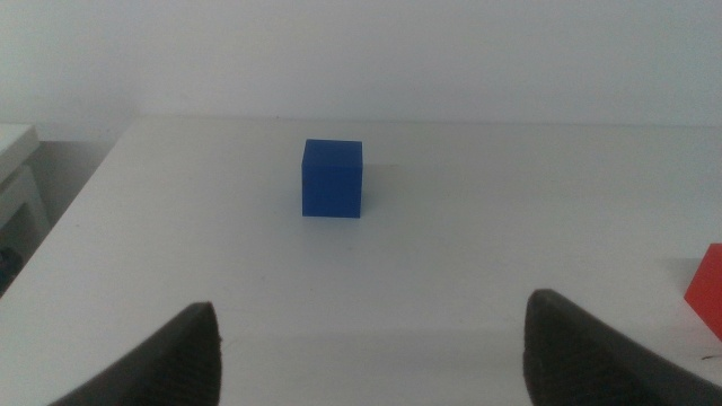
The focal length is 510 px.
Is it a move to the right to line the TCP up with the red cube at pixel x=706, y=291?
yes
Forward gap along the approach axis between gripper tips and the red cube at pixel x=706, y=291, in cm?
around 20 cm
